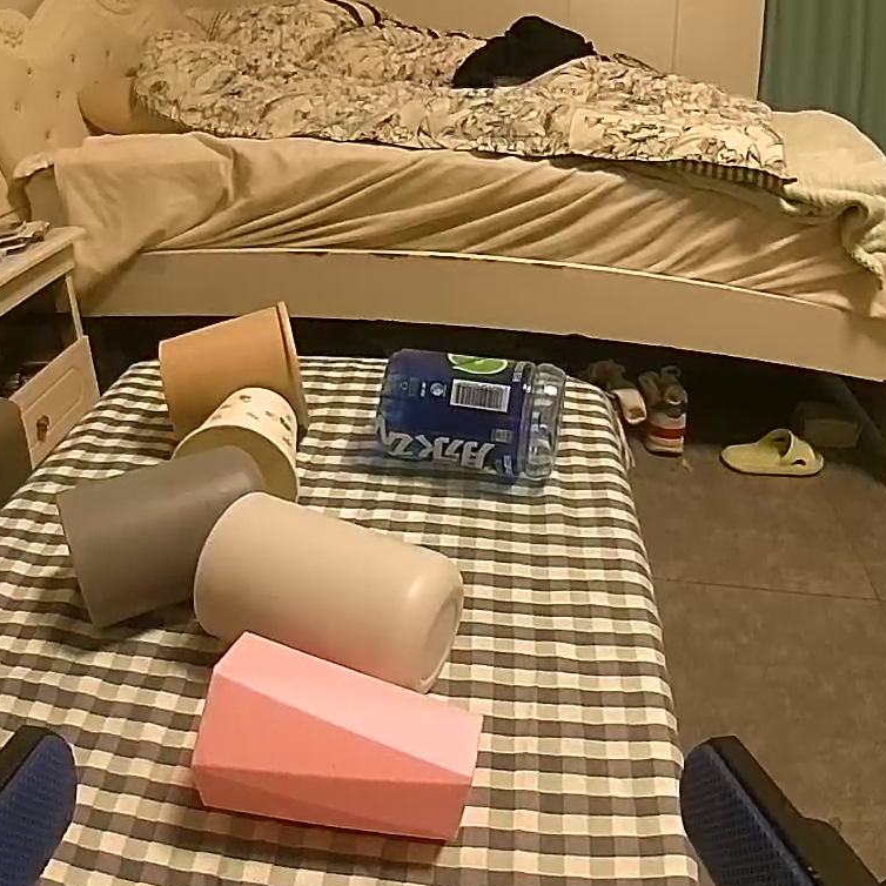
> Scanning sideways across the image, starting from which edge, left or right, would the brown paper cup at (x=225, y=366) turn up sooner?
left
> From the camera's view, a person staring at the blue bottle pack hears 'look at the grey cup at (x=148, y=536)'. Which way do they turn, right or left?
left
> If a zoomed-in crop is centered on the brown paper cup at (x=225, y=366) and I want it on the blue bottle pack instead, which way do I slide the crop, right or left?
right
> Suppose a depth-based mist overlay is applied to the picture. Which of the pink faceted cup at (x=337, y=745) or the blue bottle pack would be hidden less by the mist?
the pink faceted cup
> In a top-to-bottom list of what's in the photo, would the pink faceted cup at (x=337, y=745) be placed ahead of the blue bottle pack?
no
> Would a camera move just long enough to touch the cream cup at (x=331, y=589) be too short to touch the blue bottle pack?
yes
